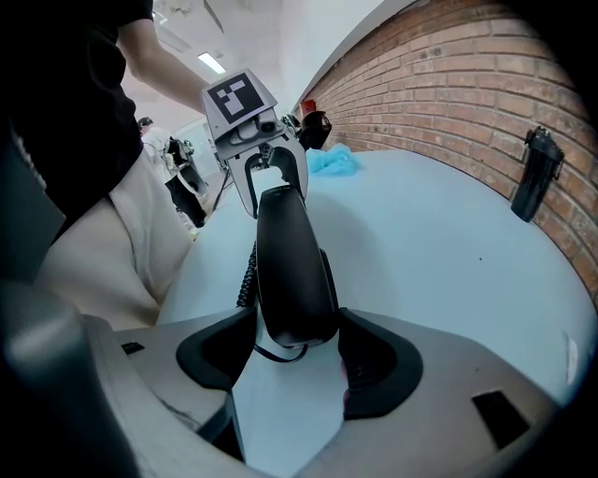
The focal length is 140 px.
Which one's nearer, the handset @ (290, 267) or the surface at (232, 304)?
It looks like the handset @ (290, 267) is nearer.
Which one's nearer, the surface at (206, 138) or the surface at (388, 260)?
It looks like the surface at (388, 260) is nearer.
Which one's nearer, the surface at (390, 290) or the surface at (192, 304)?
It looks like the surface at (390, 290) is nearer.
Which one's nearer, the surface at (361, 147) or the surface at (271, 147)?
It looks like the surface at (271, 147) is nearer.
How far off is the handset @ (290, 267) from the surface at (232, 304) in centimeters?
About 8.6 centimetres apart.
